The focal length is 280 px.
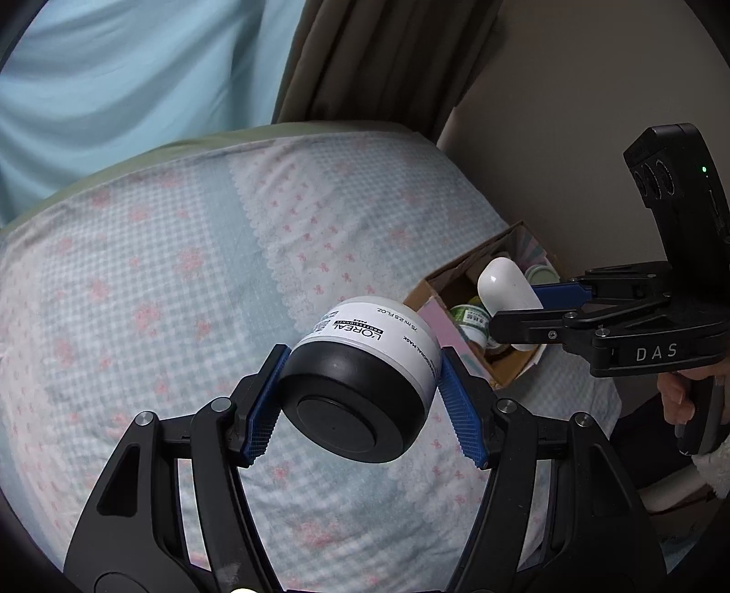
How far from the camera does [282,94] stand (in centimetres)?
61.7

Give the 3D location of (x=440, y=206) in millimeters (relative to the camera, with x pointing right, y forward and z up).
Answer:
(166, 598, 162)

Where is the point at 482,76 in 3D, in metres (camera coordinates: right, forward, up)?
(0.384, 0.685, 0.662)

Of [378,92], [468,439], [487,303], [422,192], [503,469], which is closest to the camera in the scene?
[503,469]

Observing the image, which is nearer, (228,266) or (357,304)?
(357,304)

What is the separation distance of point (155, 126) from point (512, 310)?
3.098 ft

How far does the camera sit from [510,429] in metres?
0.062

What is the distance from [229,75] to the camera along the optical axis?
59.4 centimetres

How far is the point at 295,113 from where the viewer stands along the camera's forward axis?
2.196ft

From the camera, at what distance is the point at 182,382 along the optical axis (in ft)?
0.908

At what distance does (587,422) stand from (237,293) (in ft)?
1.295

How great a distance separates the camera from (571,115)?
0.523 meters

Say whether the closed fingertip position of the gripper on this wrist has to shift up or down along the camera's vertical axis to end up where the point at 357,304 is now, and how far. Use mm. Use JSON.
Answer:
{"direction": "up", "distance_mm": 25}

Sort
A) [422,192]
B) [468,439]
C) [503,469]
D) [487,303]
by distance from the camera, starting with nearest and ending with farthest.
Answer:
[503,469]
[468,439]
[487,303]
[422,192]

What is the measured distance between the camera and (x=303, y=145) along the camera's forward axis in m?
0.571

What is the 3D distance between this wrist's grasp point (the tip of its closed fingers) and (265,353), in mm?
250

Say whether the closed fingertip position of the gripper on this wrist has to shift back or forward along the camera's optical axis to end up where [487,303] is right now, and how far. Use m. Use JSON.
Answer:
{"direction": "forward", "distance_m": 0.020}

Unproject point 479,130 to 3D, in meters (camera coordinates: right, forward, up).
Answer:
(0.383, 0.793, 0.500)

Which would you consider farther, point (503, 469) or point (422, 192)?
point (422, 192)

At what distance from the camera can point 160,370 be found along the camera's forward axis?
271 mm

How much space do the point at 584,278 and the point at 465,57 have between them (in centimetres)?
85.7

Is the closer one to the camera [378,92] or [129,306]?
[129,306]

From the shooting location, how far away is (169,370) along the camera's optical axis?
0.276 m

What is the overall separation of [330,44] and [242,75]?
11.91 inches

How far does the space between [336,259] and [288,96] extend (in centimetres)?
51.1

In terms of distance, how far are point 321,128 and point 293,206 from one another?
30.0 cm

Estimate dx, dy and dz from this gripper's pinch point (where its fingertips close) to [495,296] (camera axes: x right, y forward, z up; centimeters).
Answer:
(7.3, 1.6, 2.5)
